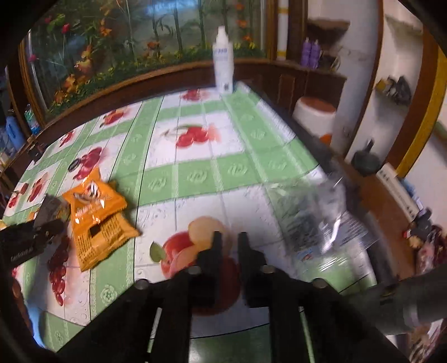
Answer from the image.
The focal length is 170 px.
(1) depth check: the orange packets at (95,212) beyond the white stool at (316,115)?
Solution: no
(2) Would you say the point at (358,147) is behind the point at (319,284), depth-wise, from the camera's view?
Solution: yes
(3) The point at (253,245) — depth, in millimeters?
Solution: Maybe 145 mm.
